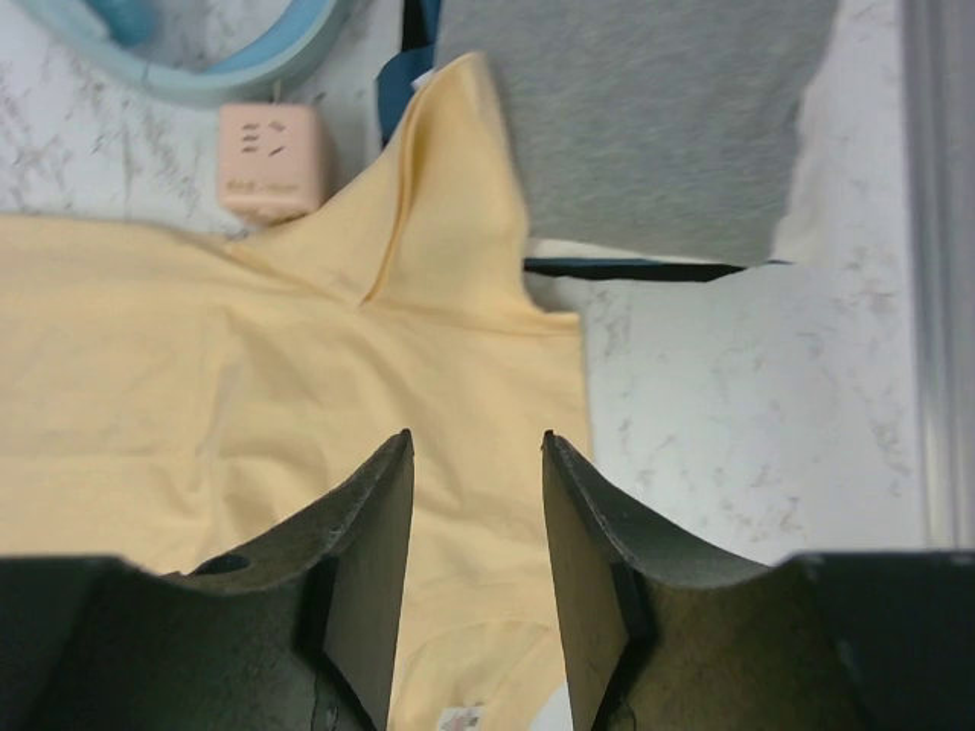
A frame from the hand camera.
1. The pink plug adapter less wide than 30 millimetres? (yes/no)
no
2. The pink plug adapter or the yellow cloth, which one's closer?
the pink plug adapter
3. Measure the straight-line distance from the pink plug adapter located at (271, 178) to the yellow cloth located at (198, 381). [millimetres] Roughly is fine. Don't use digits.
one hundred forty millimetres
